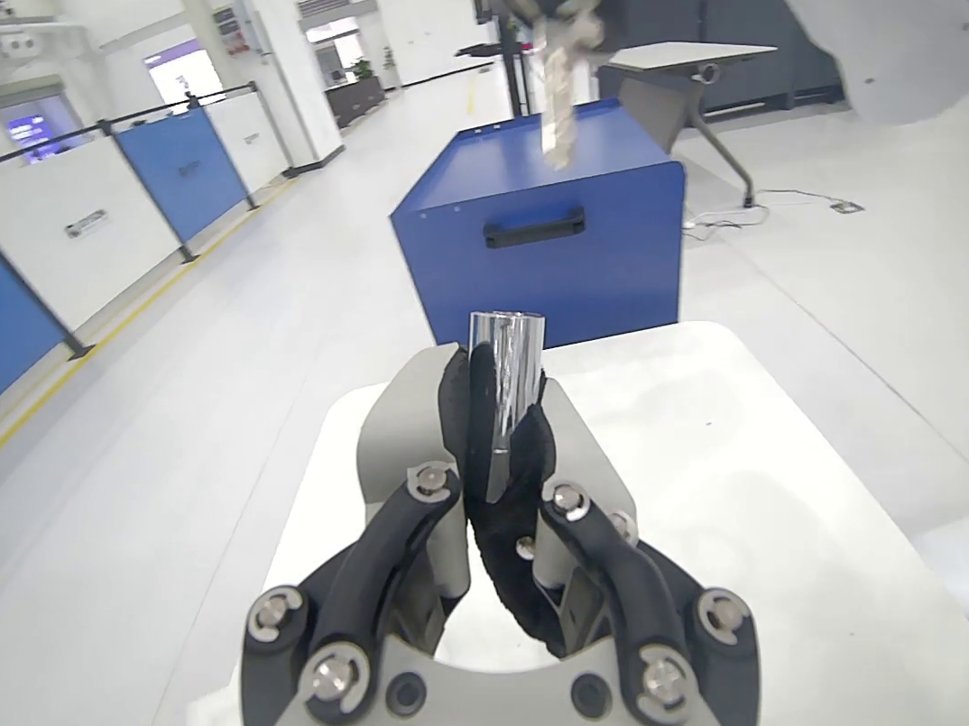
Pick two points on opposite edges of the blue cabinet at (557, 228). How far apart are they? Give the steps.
Physical size ≈ 40.3 cm
Edge pixels: (406, 260), (682, 202)
Size in pixels = √((682 - 406)² + (260 - 202)²) = 282 px
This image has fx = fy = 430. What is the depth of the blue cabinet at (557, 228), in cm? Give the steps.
Distance = focal length · physical size / size in pixels = 430 · 40.3 / 282 = 61.5 cm
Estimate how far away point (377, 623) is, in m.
0.07
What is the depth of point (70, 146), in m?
3.11
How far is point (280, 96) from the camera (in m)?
4.74
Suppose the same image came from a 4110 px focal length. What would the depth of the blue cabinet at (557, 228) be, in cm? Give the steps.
Distance = focal length · physical size / size in pixels = 4110 · 40.3 / 282 = 587.4 cm
